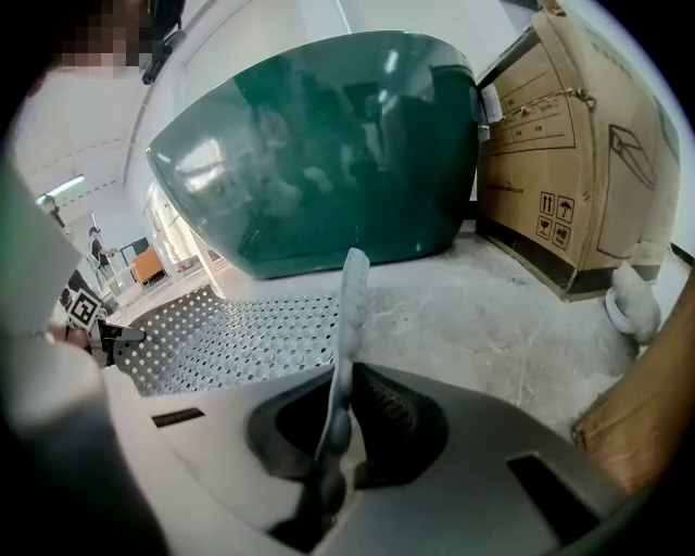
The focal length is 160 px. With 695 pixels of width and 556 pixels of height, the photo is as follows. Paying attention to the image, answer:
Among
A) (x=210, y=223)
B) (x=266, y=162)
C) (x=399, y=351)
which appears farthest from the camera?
(x=210, y=223)

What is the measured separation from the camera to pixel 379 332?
24.9 centimetres

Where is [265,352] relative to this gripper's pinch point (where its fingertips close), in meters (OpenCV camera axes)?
(-0.136, 0.065, 0.141)

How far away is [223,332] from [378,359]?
34.5cm

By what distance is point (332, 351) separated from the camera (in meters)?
0.229

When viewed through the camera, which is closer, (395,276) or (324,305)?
(324,305)

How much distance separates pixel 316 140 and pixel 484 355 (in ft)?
1.469

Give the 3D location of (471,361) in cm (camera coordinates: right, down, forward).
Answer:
(15.3, 9.9, 16.8)

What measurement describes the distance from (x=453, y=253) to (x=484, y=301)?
21.9cm

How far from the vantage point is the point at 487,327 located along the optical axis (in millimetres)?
201

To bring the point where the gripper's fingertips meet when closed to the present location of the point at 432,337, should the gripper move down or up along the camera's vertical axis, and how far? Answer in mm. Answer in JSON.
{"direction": "down", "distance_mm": 26}

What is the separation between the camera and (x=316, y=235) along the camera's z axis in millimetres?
397

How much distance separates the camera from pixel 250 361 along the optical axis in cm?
23.5

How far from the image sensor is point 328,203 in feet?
1.119

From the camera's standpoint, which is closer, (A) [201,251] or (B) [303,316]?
(B) [303,316]

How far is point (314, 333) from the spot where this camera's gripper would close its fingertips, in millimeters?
171

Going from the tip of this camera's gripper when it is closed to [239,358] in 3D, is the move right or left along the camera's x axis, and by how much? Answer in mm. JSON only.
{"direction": "left", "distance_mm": 187}

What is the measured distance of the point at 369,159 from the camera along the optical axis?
274 mm

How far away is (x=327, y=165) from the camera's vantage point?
0.287 metres

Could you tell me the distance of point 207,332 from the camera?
32.8 centimetres

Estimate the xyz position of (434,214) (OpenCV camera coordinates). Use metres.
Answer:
(0.203, -0.163, 0.353)

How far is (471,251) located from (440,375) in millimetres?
402

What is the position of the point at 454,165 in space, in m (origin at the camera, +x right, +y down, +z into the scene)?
(0.228, -0.256, 0.279)

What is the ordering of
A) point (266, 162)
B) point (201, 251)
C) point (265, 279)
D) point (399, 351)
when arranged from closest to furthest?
point (399, 351)
point (266, 162)
point (265, 279)
point (201, 251)

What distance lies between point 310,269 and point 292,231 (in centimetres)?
12.6

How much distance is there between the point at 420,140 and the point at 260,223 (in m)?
0.416

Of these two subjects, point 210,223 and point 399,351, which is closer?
point 399,351
